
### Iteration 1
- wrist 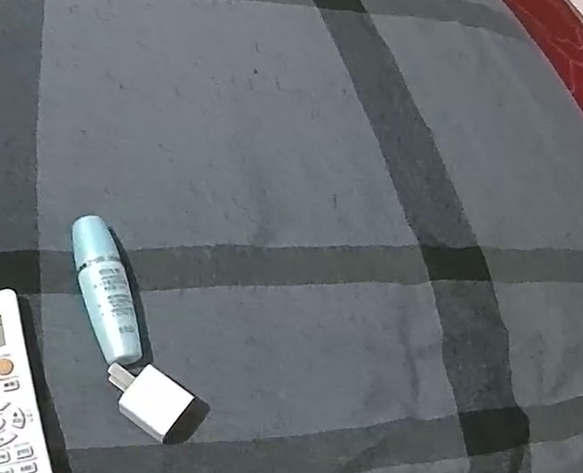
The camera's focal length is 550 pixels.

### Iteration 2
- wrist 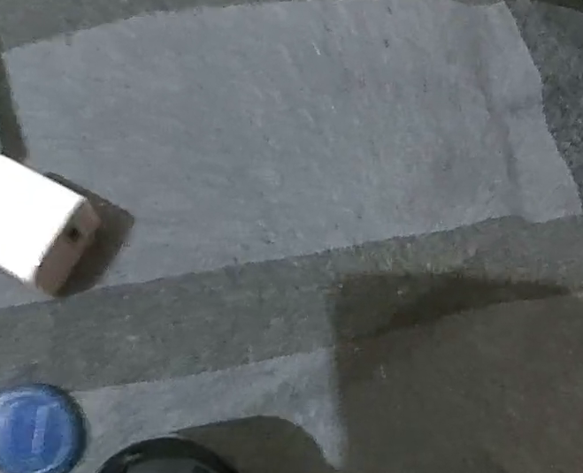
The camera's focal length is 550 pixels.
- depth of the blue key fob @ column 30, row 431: 0.12 m
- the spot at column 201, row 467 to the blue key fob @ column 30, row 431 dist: 0.06 m
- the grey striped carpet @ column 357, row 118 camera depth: 0.17 m
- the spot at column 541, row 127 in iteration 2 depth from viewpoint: 0.18 m
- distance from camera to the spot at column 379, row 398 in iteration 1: 0.31 m
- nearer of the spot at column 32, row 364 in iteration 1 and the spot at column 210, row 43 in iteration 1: The spot at column 32, row 364 in iteration 1
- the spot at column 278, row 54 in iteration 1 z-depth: 0.44 m
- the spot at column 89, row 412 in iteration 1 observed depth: 0.25 m
